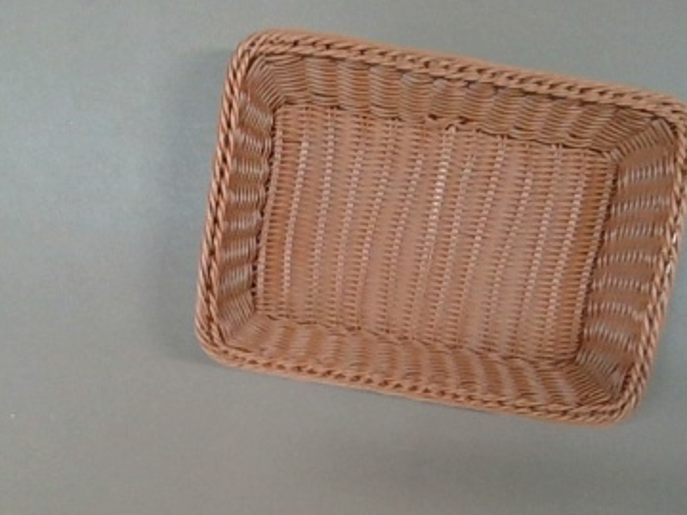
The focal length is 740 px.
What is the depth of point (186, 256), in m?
0.61
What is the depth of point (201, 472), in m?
0.64
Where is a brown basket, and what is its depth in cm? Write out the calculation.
Location: (437, 227)
Edge pixels: (213, 189), (674, 268)
Apparent size = sqrt((674 - 213)**2 + (268 - 189)**2) = 468 px
Physical size ~ 34.2 cm
Depth = focal length * physical size / apparent size = 740 * 34.2 / 468 = 54.1 cm
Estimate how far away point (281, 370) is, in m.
0.56
